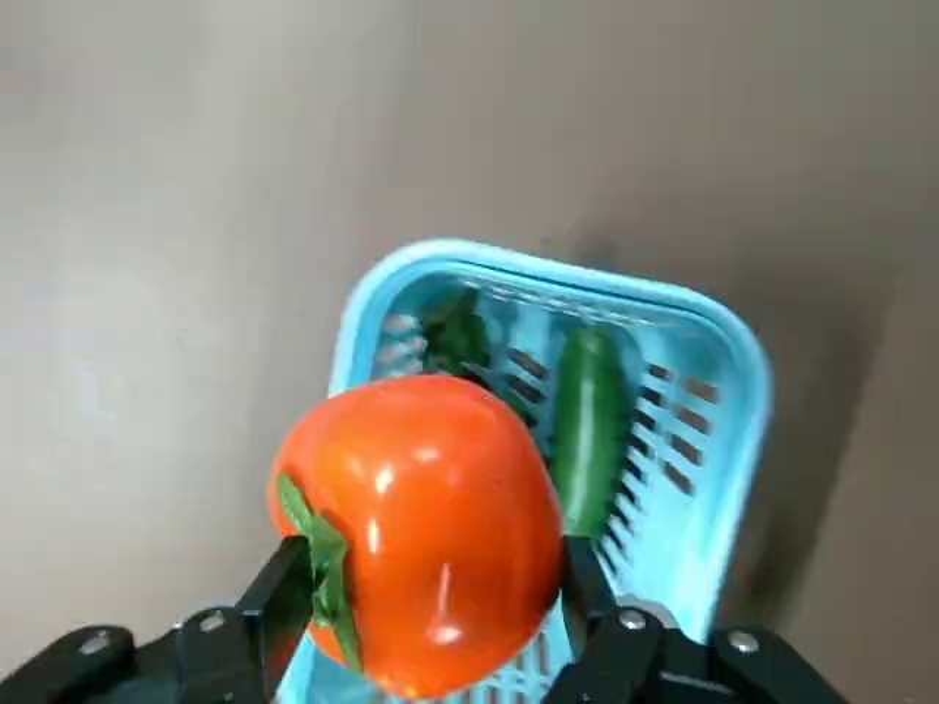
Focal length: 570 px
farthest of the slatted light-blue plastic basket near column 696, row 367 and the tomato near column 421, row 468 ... The slatted light-blue plastic basket.
